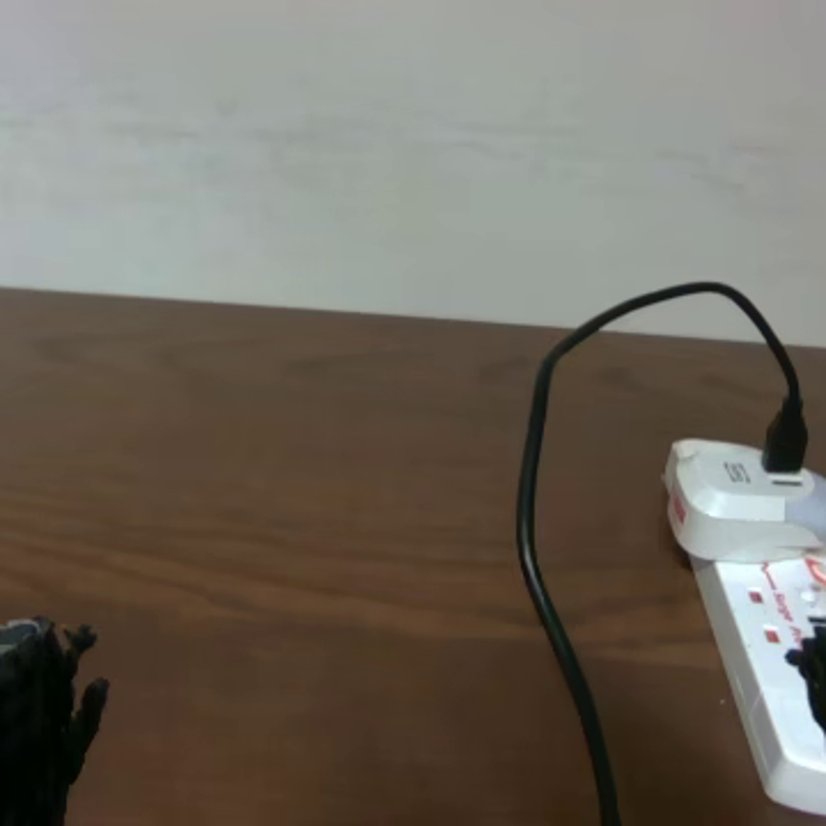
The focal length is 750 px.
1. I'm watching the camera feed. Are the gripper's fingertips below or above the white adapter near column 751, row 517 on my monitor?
Below.
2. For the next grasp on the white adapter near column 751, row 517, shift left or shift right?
Right.
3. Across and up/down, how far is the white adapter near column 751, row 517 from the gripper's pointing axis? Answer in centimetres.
14.3 centimetres to the right, then 10.9 centimetres down.
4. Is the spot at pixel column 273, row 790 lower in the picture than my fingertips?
Yes.
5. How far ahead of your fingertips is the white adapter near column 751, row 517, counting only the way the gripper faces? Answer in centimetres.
Around 20.9 centimetres.
